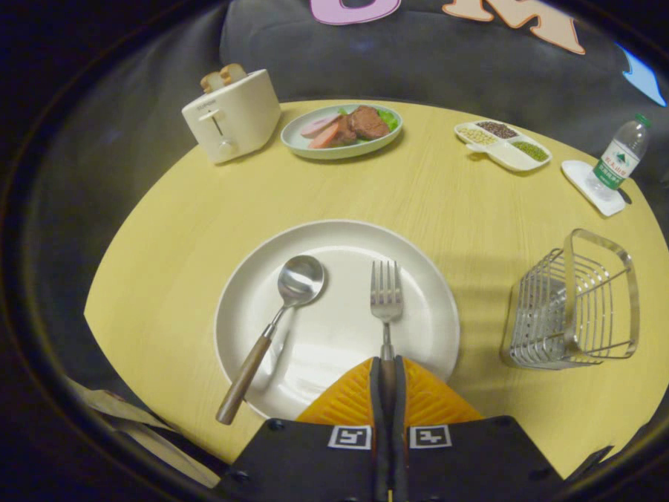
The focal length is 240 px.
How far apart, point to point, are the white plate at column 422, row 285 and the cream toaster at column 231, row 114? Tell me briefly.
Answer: Looks like 428 mm.
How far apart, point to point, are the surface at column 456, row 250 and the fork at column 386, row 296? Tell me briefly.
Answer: Looks like 104 mm.
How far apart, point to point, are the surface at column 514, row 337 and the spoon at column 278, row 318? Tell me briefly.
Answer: Looks like 215 mm.
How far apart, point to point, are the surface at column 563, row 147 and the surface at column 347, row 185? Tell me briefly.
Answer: Looks like 514 mm.
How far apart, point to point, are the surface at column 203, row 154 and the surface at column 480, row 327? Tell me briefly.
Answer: Looks like 675 mm.
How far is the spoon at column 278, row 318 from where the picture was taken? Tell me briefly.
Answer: Estimated at 219 mm.
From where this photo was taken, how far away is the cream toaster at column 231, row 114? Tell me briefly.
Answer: Close to 329 mm.
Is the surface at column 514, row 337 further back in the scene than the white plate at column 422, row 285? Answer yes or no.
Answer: no
